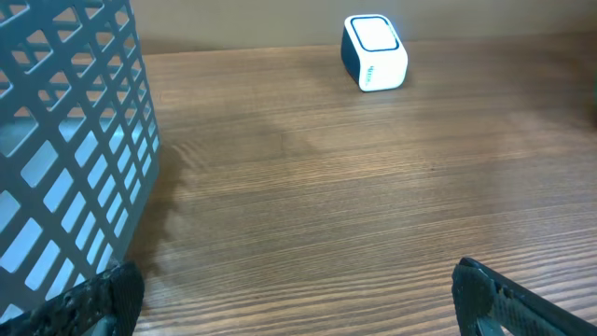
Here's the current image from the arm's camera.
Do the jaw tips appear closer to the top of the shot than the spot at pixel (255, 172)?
No.
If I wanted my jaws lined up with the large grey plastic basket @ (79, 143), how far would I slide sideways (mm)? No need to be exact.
Something like 142 mm left.
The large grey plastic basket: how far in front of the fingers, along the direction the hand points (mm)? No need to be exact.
I'd say 110 mm.
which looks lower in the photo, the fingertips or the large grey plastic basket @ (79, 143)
The fingertips are lower in the photo.
